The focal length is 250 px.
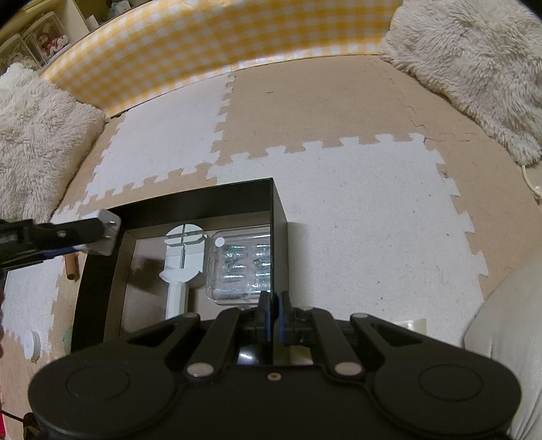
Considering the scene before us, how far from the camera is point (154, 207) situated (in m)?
0.235

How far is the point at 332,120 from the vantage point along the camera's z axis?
1.055ft

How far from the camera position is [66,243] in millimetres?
135

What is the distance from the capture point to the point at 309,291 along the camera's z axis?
221mm

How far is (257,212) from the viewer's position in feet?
0.784

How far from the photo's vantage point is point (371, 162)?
10.80 inches

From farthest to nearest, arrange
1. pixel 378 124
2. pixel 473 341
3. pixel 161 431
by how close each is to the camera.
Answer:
1. pixel 378 124
2. pixel 473 341
3. pixel 161 431

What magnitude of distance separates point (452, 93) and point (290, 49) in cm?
33.2

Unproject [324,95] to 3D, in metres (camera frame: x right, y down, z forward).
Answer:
(0.076, -0.221, 0.353)

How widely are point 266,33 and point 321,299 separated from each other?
19.18 inches

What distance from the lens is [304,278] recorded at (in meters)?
0.228

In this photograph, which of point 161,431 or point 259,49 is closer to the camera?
point 161,431

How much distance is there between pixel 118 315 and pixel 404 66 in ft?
1.951

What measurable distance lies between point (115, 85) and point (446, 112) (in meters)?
0.697

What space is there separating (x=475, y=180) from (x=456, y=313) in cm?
17.0

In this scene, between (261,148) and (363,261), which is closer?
(363,261)

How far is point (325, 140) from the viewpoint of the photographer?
0.998ft

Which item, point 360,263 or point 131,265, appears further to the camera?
point 131,265

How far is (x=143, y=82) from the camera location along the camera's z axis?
18.08 inches

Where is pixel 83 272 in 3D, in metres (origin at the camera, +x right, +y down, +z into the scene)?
(-0.196, 0.039, 0.200)

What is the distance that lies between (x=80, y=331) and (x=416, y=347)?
0.884 feet

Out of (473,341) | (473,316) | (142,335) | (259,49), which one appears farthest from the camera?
(259,49)

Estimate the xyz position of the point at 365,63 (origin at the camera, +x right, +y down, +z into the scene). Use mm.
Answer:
(175, -337, 391)
